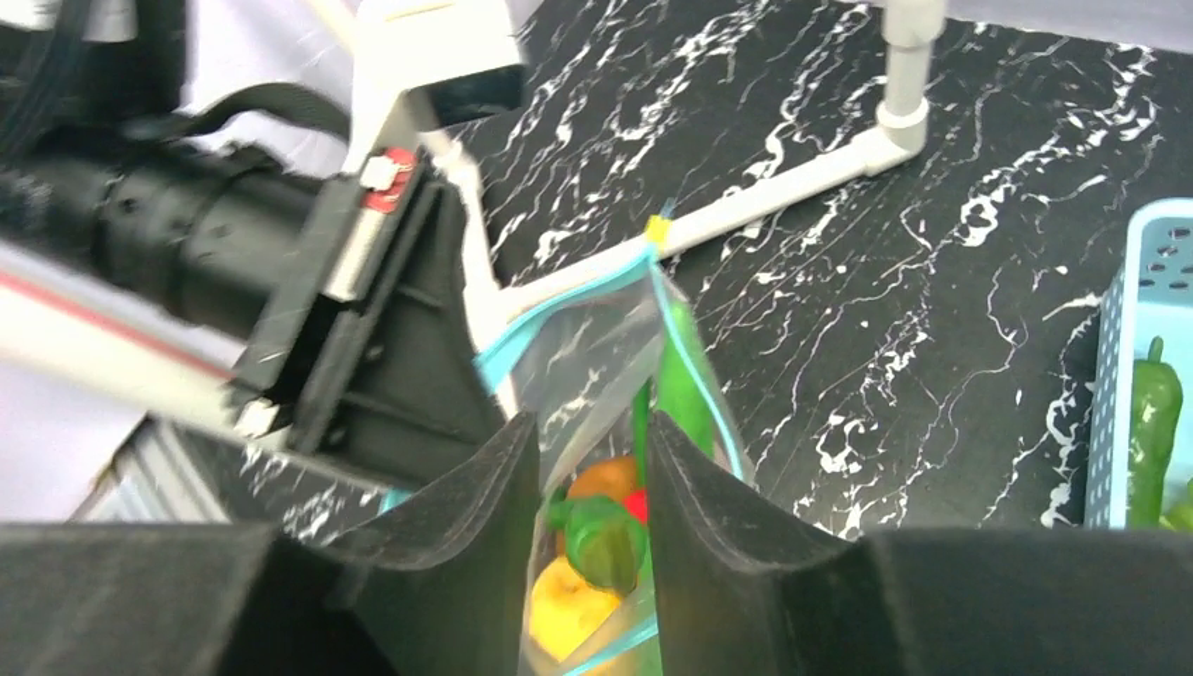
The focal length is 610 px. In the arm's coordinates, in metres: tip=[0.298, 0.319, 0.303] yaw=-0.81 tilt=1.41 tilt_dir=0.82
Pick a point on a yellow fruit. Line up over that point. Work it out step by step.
Yellow fruit: pixel (573, 606)
Spot straight below the gripper: (766, 588)
Gap right in the picture ≈ -0.087 m
Gap up in the picture ≈ -0.016 m
Picture right, in the arm's axes = (cos(yaw), sin(yaw)) = (cos(-0.81), sin(-0.81)) = (0.689, -0.724)
Picture up, in the arm's axes = (-sin(yaw), cos(yaw)) = (0.724, 0.689)
Move = gap right × picture right + gap up × picture up = -0.087 × (0.689, -0.724) + (-0.016) × (0.724, 0.689) = (-0.072, 0.052) m
New position = tip + move = (0.298, 0.319) + (-0.072, 0.052) = (0.226, 0.371) m
Length of the move = √((-0.072)² + 0.052²) = 0.089 m
Lined up already (within 0.02 m)? 0.089 ≥ 0.02, so no
